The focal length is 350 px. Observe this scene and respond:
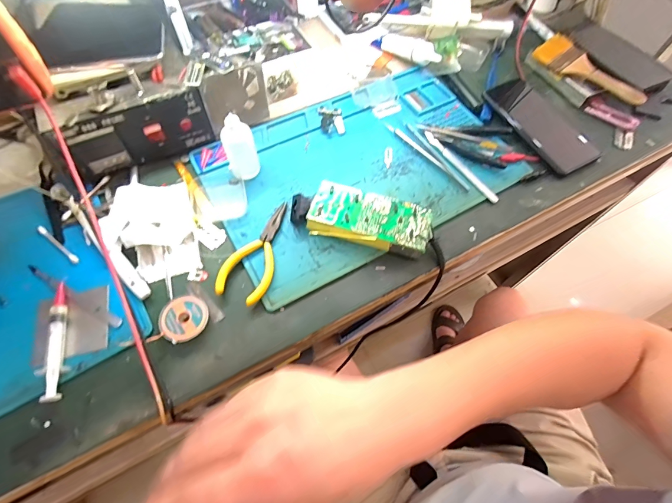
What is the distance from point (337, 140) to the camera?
472 mm

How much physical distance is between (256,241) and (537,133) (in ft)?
1.485

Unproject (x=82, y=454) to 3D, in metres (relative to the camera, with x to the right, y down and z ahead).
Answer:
(-0.216, 0.174, 0.297)

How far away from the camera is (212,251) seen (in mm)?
392

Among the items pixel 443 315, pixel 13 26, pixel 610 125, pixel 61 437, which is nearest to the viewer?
pixel 13 26

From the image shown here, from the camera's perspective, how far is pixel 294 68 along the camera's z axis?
0.539 meters

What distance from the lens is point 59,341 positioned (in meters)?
0.333

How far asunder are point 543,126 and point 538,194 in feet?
0.484

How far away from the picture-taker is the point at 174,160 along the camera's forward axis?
1.471 ft

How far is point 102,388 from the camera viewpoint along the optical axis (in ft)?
1.054

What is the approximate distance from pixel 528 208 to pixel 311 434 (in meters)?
0.376

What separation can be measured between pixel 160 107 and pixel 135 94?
2.7 cm

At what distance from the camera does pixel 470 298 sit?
1.195 m

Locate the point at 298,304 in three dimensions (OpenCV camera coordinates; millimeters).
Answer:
(-39, 56, 366)

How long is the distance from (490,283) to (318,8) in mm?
942

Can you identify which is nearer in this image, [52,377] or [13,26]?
[13,26]

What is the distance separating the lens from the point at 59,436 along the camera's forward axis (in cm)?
30.2

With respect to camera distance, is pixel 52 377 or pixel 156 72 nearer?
pixel 52 377

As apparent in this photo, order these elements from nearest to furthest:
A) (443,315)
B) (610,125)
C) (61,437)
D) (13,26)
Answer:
1. (13,26)
2. (61,437)
3. (610,125)
4. (443,315)

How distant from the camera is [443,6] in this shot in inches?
21.77

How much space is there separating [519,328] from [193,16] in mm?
668

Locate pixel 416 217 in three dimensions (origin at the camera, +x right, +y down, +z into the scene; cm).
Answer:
(8.9, -3.7, 38.7)
